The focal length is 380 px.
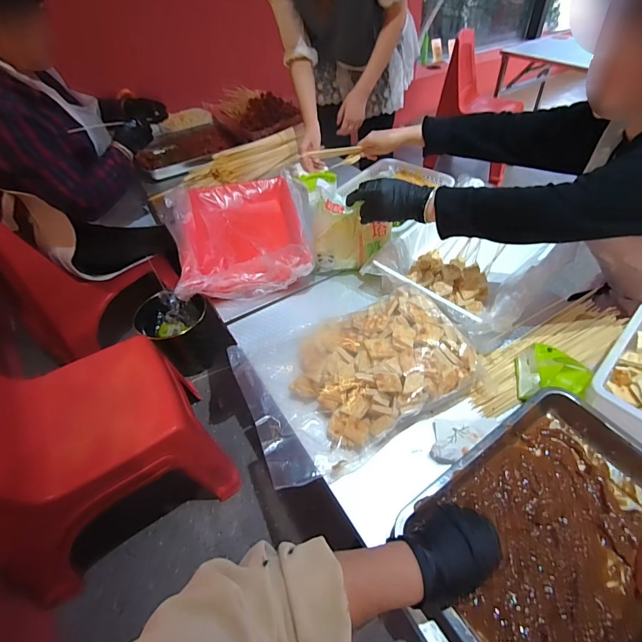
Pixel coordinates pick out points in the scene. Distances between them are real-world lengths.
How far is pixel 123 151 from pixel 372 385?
98.3 centimetres

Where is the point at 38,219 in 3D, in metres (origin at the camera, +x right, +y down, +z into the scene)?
(-0.861, -0.315, 1.200)

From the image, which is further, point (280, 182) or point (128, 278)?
point (128, 278)

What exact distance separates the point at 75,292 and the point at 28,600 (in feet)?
2.601

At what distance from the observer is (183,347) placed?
1289 millimetres

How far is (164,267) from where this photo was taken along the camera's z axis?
1.306 meters

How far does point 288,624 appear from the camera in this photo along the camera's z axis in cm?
30.4

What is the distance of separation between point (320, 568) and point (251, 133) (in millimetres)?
1336

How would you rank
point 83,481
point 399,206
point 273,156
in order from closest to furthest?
point 399,206 → point 83,481 → point 273,156

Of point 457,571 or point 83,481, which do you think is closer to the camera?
point 457,571

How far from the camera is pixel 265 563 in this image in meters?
0.324

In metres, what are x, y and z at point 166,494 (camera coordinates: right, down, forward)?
(-0.411, 0.463, 1.054)

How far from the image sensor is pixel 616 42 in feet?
2.008

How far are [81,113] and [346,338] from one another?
1.013 m

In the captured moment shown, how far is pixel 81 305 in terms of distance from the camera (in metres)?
1.265

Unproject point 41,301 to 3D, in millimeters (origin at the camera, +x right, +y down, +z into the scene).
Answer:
(-827, -62, 1172)

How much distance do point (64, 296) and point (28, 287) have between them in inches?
3.84

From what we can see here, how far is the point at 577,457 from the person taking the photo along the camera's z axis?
0.526 m

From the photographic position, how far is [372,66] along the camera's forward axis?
1.101 meters

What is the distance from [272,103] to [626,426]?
137.9cm

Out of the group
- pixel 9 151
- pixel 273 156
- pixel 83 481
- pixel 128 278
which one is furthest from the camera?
pixel 128 278

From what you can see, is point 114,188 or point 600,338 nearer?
point 600,338

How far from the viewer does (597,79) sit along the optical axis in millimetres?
657
